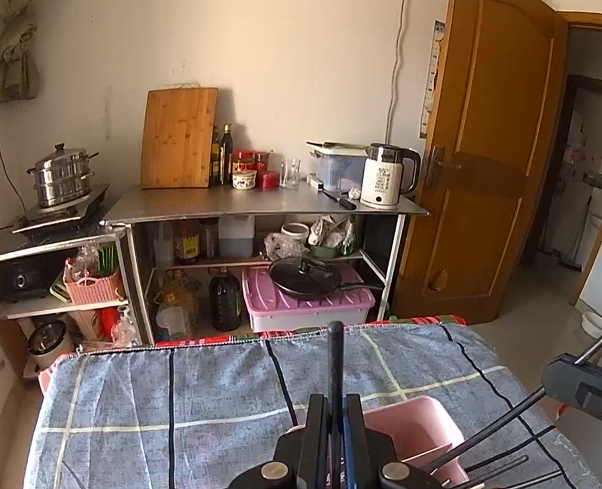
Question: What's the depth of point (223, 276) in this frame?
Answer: Approximately 63.2 in.

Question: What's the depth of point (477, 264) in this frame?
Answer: Approximately 64.5 in.

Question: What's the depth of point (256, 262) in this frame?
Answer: Approximately 59.3 in.

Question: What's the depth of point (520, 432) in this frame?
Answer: Approximately 14.3 in.

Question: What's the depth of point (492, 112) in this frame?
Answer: Approximately 50.3 in.

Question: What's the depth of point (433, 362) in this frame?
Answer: Approximately 20.2 in.

